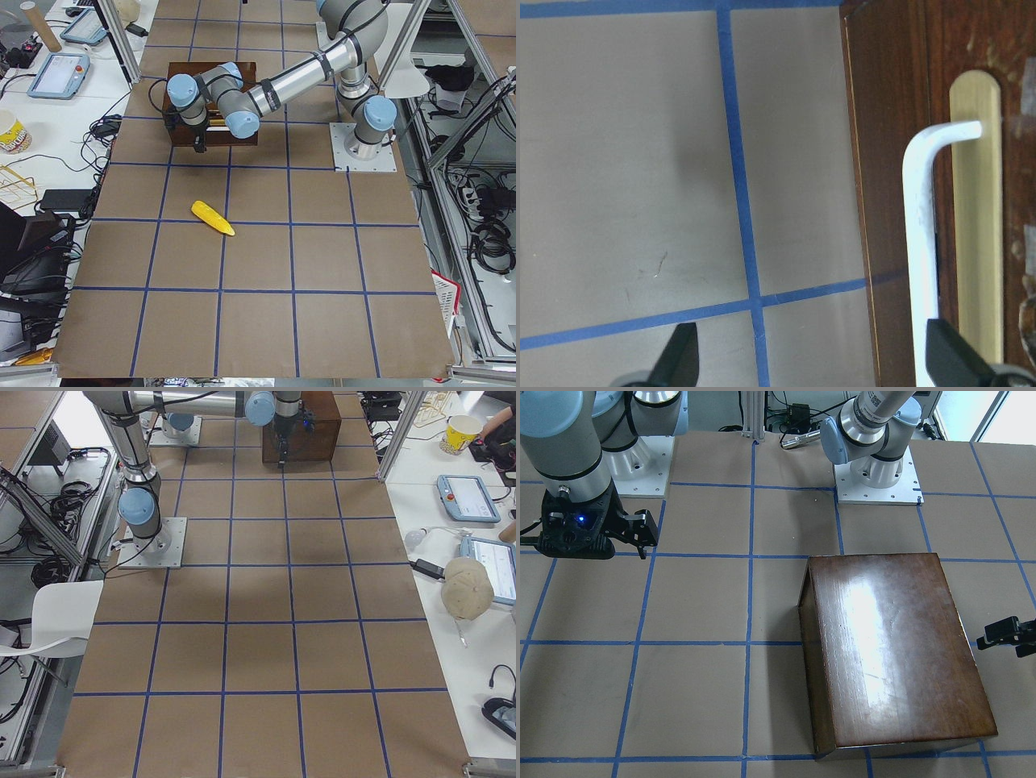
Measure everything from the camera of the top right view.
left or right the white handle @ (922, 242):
Right.
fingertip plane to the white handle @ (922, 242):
1.1 centimetres.
